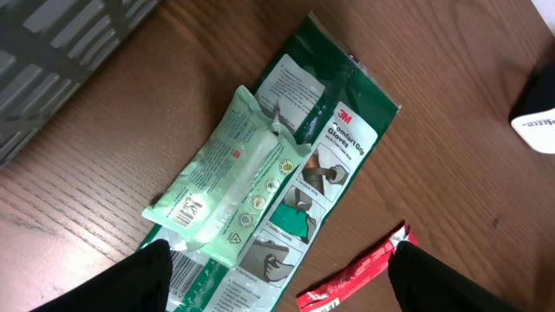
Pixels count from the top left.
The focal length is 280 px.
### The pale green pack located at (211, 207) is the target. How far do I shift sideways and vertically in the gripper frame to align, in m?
It's 0.052 m left and 0.059 m down in the gripper's frame.

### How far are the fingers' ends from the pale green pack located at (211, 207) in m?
The gap is 0.133 m.

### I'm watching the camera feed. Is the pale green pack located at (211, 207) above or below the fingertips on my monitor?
In the 2D image, the pale green pack located at (211, 207) is above the fingertips.

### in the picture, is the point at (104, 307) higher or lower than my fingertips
In the picture, the point at (104, 307) appears lower than the fingertips.

